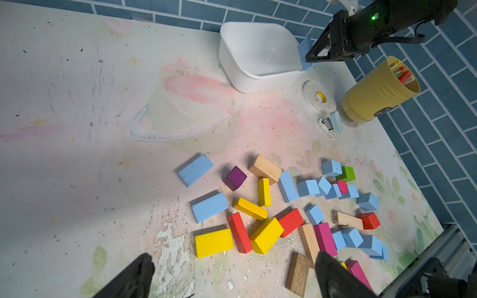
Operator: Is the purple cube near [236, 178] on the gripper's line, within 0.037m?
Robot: no
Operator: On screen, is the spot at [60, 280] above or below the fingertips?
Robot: below
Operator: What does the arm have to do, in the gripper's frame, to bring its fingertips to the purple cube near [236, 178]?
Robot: 0.005m right; 0.080m down; 0.197m forward
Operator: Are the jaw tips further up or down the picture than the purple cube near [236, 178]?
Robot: down
